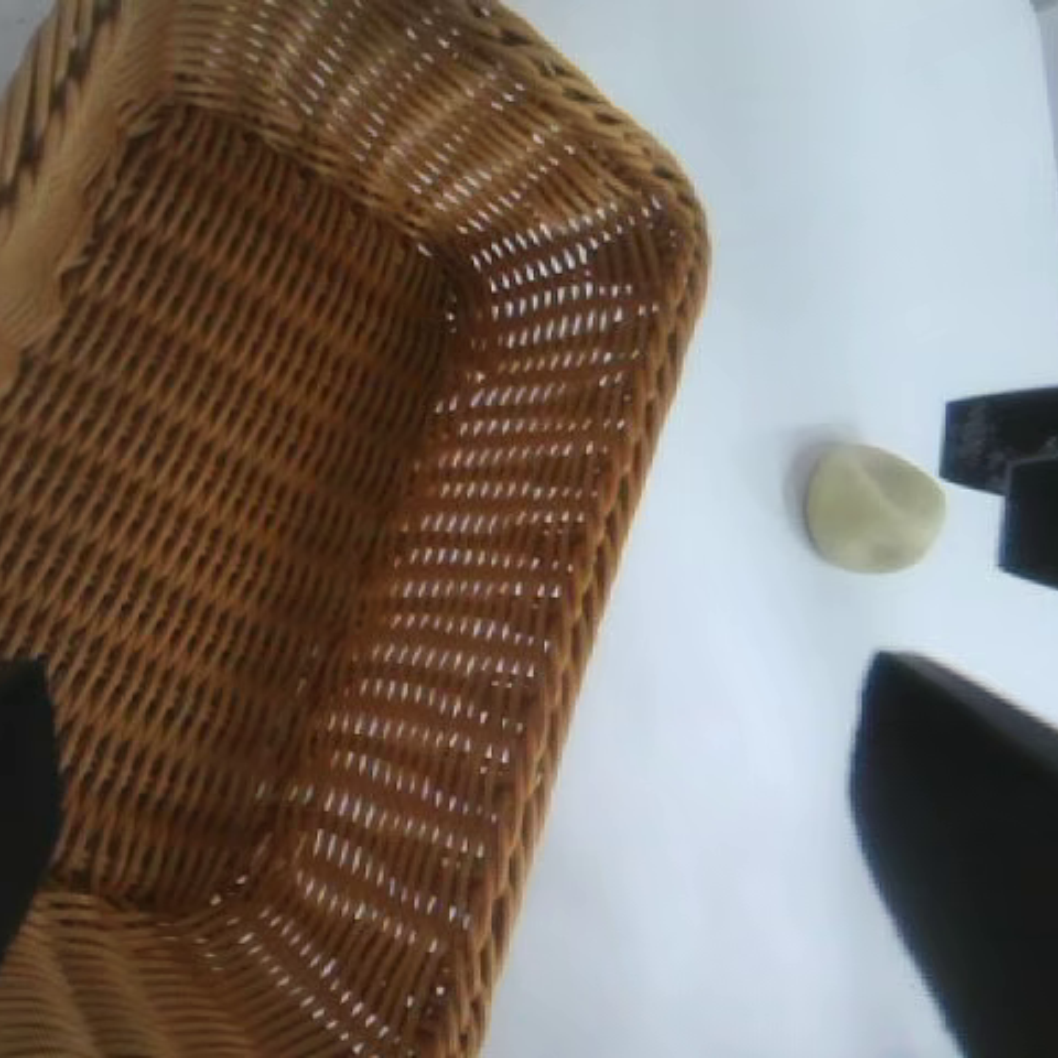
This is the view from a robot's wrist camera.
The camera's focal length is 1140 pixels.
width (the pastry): 5.8cm
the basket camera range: 33.1cm
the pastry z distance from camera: 49.6cm
